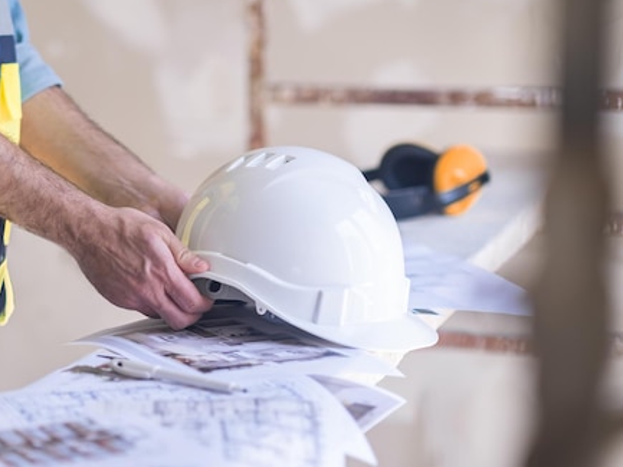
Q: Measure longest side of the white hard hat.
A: 27 centimetres
